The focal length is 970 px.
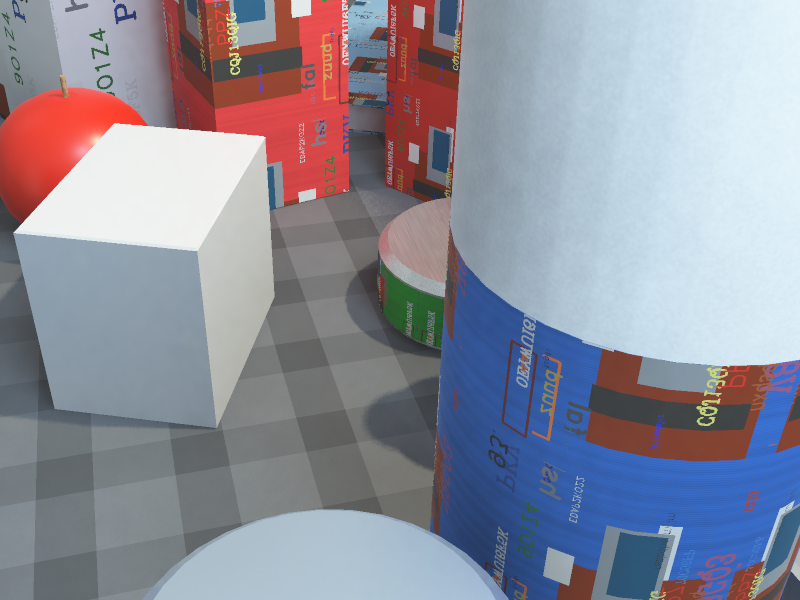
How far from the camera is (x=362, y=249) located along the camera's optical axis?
48.2 centimetres

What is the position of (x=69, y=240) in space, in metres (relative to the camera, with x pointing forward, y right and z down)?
(0.331, -0.113, -0.020)

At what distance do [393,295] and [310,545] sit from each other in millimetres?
234

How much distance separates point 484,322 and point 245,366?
23.6cm

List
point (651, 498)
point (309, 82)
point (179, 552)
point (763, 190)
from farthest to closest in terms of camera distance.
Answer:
point (309, 82) → point (179, 552) → point (651, 498) → point (763, 190)

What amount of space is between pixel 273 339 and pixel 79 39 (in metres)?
0.210

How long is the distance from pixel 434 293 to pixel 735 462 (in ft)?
0.749

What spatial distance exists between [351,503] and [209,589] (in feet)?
0.551

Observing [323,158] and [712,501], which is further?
[323,158]

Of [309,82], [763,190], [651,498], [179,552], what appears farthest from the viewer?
[309,82]

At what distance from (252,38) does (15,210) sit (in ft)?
0.446

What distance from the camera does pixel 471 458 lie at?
0.203 meters

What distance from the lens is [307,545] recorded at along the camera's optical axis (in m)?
0.185

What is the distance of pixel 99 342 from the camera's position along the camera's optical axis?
1.165ft

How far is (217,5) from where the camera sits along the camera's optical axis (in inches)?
17.30

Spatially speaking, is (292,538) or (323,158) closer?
(292,538)

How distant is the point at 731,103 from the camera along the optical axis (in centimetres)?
13.6

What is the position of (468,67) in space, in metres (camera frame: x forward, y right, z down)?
(0.169, 0.012, -0.041)

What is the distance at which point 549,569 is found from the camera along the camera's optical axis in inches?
7.85

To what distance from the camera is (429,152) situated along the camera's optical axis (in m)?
0.505

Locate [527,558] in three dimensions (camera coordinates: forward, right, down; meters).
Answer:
(0.202, 0.027, 0.054)

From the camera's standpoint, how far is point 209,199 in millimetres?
354
